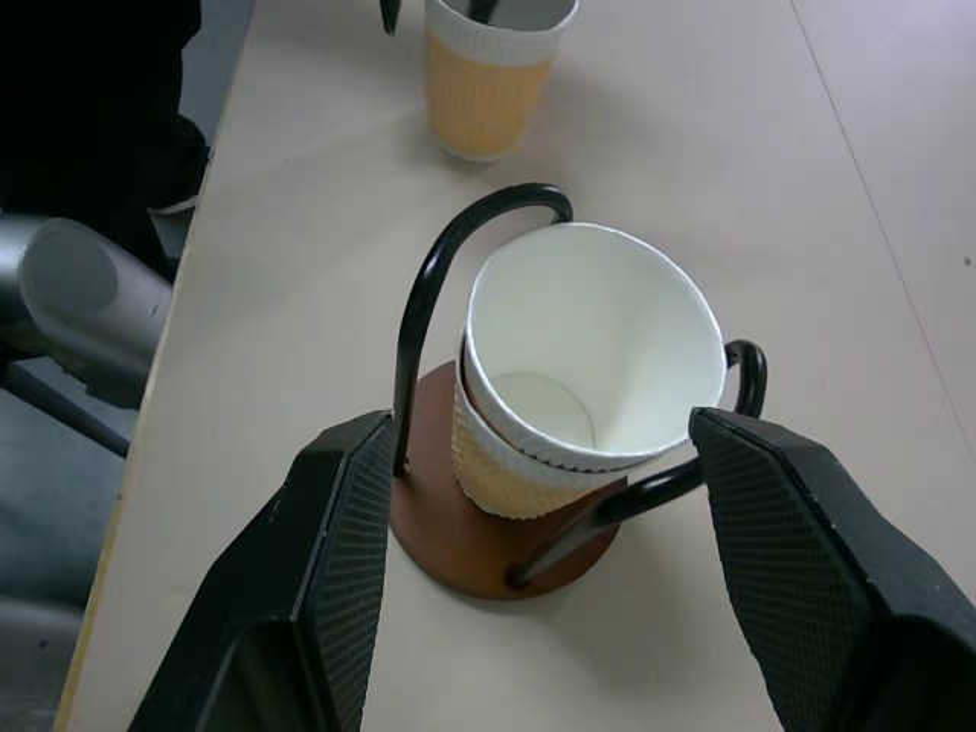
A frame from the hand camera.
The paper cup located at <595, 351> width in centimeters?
That'd be about 7.1cm.
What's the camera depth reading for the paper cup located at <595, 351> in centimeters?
That's 21.7cm.
